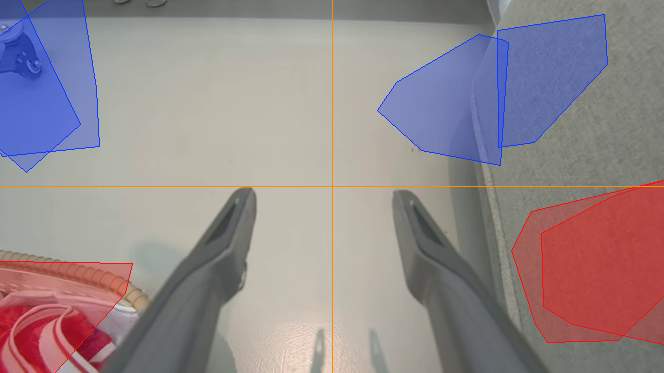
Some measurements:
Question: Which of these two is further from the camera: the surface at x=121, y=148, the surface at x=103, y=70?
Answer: the surface at x=103, y=70

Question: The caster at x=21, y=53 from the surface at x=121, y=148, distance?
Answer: 0.238 metres

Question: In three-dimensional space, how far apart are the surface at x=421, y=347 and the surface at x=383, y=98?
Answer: 0.314 metres

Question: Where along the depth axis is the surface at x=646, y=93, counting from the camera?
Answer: 0.149 metres

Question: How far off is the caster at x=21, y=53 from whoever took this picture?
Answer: 0.469 metres

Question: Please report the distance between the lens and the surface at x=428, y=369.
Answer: 0.330 metres

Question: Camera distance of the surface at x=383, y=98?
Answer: 0.485 metres

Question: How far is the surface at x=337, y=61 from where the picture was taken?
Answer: 0.521 metres

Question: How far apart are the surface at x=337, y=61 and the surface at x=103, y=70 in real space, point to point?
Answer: 0.375 metres

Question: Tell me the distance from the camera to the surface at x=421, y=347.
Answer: 0.338 metres

